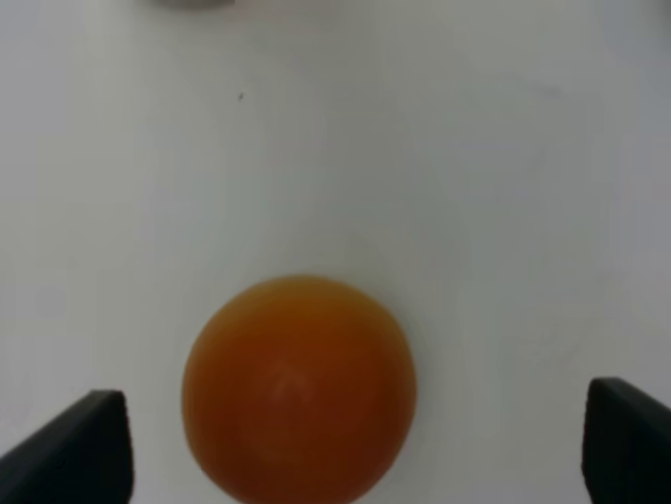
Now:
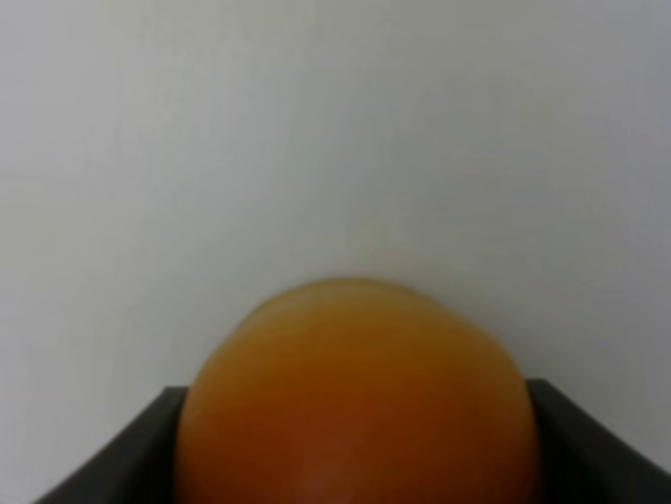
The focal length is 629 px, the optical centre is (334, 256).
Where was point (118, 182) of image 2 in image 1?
[157, 219]
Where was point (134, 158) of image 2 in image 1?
[168, 204]
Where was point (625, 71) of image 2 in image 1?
[458, 151]
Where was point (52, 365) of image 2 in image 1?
[107, 341]
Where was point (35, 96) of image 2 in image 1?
[107, 167]
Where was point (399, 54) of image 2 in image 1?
[328, 142]
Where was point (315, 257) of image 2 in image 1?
[279, 265]
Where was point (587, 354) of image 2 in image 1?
[452, 324]
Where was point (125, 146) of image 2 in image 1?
[162, 197]
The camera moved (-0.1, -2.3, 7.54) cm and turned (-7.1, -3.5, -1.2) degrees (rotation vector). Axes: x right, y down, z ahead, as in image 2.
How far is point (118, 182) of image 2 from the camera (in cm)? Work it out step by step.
Match in image 1: (157, 219)
Lens distortion: small
Corrected for the turn = (157, 219) rotated by (7.1, 3.5, 1.2) degrees = (197, 138)
Shift in x = 197 − 118 = 79 px
Pixels from centre = 197 − 334 = -137 px
Depth = (focal length × move right − pixels from centre × move ahead) ÷ shift = (629 × (-0.1) − (-137) × 7.54) ÷ 79 = (-62.9 − (-1032.98)) ÷ 79 = 970.08 ÷ 79 = 12.3 cm
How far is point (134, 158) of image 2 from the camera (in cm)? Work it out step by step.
Match in image 1: (168, 204)
Lens distortion: small
Corrected for the turn = (168, 204) rotated by (7.1, 3.5, 1.2) degrees = (208, 122)
Shift in x = 208 − 134 = 74 px
Pixels from centre = 208 − 334 = -126 px
Depth = (focal length × move right − pixels from centre × move ahead) ÷ shift = (629 × (-0.1) − (-126) × 7.54) ÷ 74 = (-62.9 − (-950.04)) ÷ 74 = 887.14 ÷ 74 = 12.0 cm
